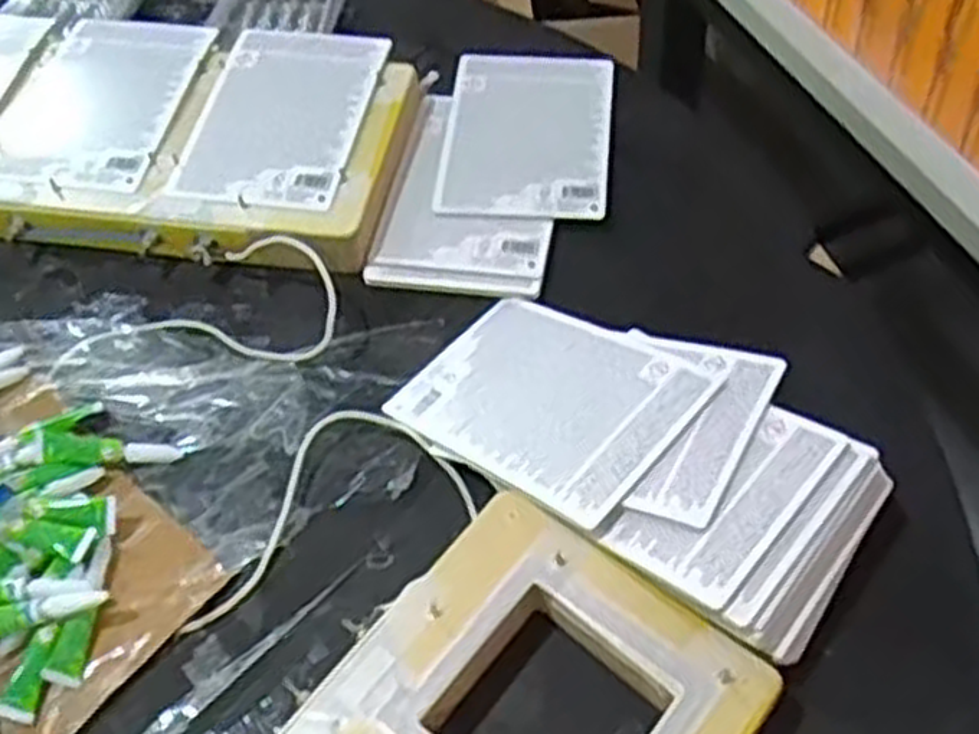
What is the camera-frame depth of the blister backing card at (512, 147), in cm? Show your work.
Edge pixels: (444, 136), (610, 136)
True span across the view ≈ 11.8 cm
Span in the image = 610 − 444 = 166 px
Focal length ≈ 1040 px
Depth = focal length × true span / span in the image = 1040 × 11.8 / 166 = 73.9 cm
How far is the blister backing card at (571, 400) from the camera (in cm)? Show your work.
Edge pixels: (383, 409), (720, 379)
True span across the view ≈ 19.1 cm
Span in the image = √((720 − 383)² + (409 − 379)²) = 338 px
Depth = focal length × true span / span in the image = 1040 × 19.1 / 338 = 58.8 cm
